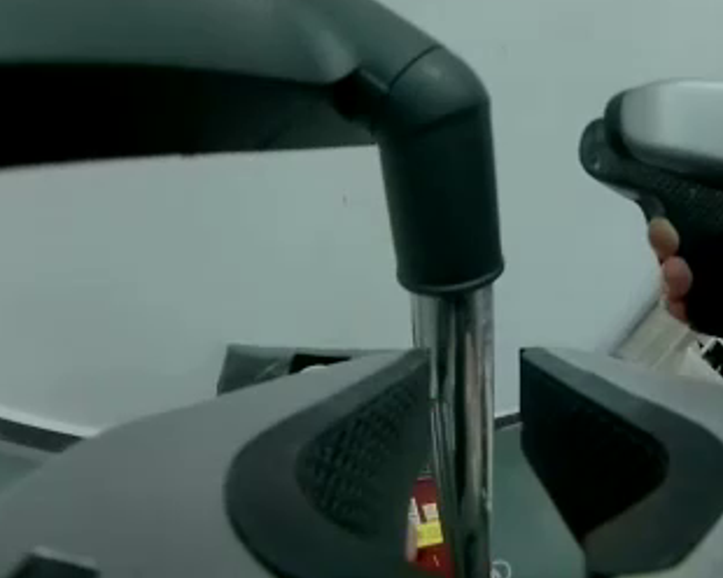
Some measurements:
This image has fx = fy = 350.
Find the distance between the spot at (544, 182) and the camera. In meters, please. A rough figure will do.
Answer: 0.45 m
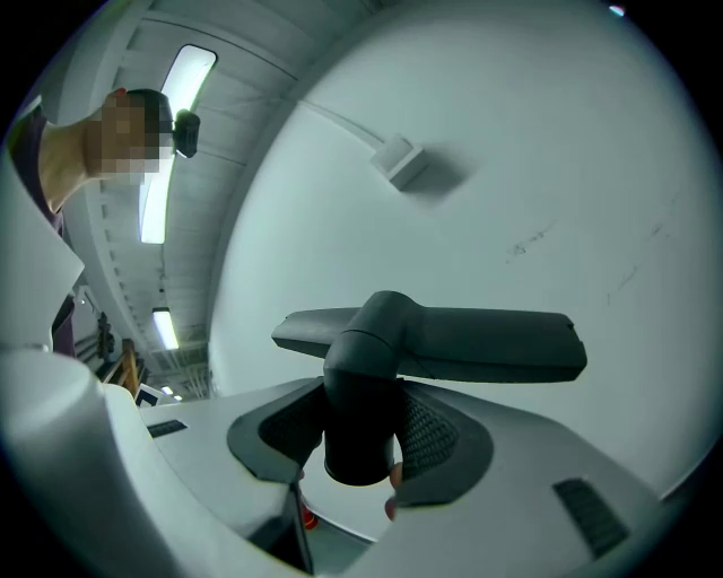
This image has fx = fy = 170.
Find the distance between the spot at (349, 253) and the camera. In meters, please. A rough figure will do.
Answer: 0.39 m
